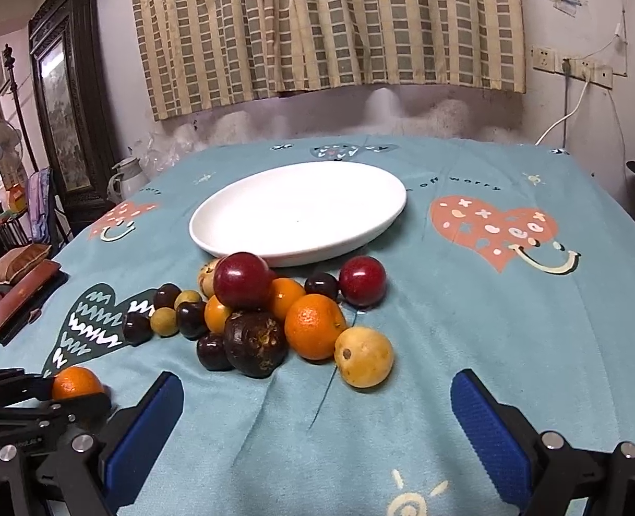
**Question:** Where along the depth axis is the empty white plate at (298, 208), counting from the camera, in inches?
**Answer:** around 16 inches

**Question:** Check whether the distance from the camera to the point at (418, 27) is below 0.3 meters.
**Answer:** no

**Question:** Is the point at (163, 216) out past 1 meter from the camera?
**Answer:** no

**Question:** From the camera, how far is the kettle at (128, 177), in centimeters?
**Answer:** around 96 centimeters

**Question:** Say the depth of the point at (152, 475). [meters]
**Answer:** around 0.15 meters

